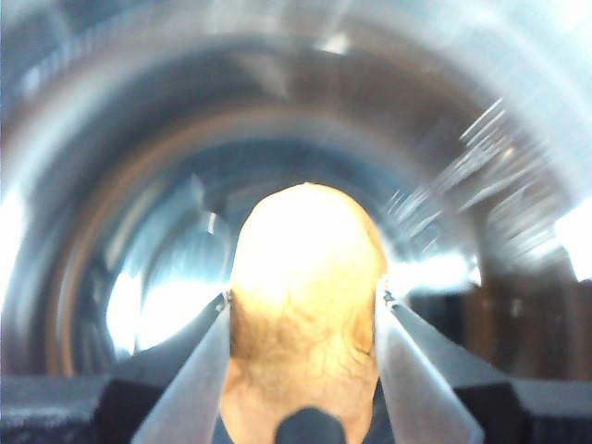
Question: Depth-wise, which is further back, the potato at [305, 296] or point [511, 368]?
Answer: Point [511, 368].

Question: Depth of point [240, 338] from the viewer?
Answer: 121 millimeters.

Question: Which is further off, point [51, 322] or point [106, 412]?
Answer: Point [51, 322].

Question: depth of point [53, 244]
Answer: 158 millimeters.

